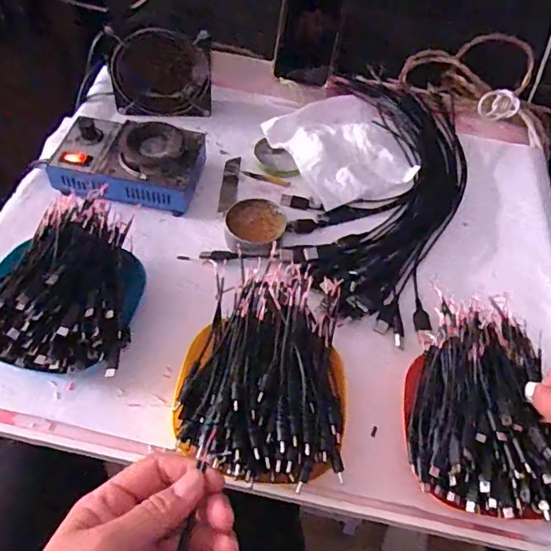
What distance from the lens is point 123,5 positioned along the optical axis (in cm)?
72.0

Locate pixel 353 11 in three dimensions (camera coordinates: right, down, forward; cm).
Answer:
(11.7, -39.8, 79.4)

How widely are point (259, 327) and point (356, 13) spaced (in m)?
0.577

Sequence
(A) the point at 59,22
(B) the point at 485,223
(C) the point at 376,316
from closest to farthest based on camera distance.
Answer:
(C) the point at 376,316 < (B) the point at 485,223 < (A) the point at 59,22

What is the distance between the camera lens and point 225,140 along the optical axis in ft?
2.161

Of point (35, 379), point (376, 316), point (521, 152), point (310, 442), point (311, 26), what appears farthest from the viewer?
point (311, 26)

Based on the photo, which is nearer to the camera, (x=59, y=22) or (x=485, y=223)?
(x=485, y=223)

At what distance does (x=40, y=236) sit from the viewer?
0.488 meters

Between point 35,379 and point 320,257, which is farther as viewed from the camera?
point 320,257

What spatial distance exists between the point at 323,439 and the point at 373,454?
2.29 inches

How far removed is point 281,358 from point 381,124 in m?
0.392

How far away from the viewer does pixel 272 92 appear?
27.83 inches

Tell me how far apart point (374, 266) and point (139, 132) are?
0.284 meters

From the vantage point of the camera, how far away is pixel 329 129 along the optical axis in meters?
0.651

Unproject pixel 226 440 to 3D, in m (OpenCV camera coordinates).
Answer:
(-0.035, 0.118, 0.377)

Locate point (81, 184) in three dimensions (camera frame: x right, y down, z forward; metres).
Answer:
(-0.200, -0.095, 0.545)

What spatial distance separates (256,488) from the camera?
381 mm

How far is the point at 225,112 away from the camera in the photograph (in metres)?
0.689

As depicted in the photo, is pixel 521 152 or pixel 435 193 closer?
pixel 435 193

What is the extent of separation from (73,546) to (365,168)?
0.494 meters

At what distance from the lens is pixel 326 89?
0.712 meters

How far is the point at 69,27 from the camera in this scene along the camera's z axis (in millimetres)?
947

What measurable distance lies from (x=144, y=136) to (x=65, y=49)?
21.37 inches
